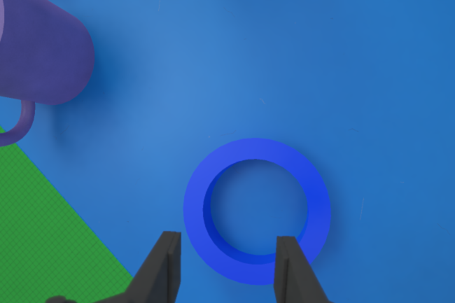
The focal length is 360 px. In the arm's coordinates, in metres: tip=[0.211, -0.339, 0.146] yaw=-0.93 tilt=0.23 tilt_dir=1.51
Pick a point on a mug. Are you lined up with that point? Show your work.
Mug: at (17, 61)
Going straight down, the gripper lands at: (261, 206)
Error right in the image ≈ -0.151 m
Error up in the image ≈ 0.092 m
Image right, in the arm's axes = (cos(yaw), sin(yaw)) = (cos(-0.93), sin(-0.93)) = (0.598, -0.802)
Image up, in the arm's axes = (-sin(yaw), cos(yaw)) = (0.802, 0.598)
Move = error right × image right + error up × image up = -0.151 × (0.598, -0.802) + 0.092 × (0.802, 0.598) = (-0.017, 0.176) m
Goal = tip + move = (0.211, -0.339) + (-0.017, 0.176) = (0.194, -0.163) m
Length of the move = √((-0.017)² + 0.176²) = 0.177 m
Lined up (within 0.02 m)? 0.177 ≥ 0.02, so no
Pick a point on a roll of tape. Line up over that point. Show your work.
Roll of tape: at (206, 229)
Going straight down, the gripper lands at: (261, 206)
Error right in the image ≈ -0.037 m
Error up in the image ≈ -0.016 m
Image right, in the arm's axes = (cos(yaw), sin(yaw)) = (cos(-0.93), sin(-0.93)) = (0.598, -0.802)
Image up, in the arm's axes = (-sin(yaw), cos(yaw)) = (0.802, 0.598)
Move = error right × image right + error up × image up = -0.037 × (0.598, -0.802) + (-0.016) × (0.802, 0.598) = (-0.035, 0.020) m
Goal = tip + move = (0.211, -0.339) + (-0.035, 0.020) = (0.176, -0.319) m
Length of the move = √((-0.035)² + 0.020²) = 0.040 m
Lined up before moving (within 0.02 m)? 0.040 ≥ 0.02, so no
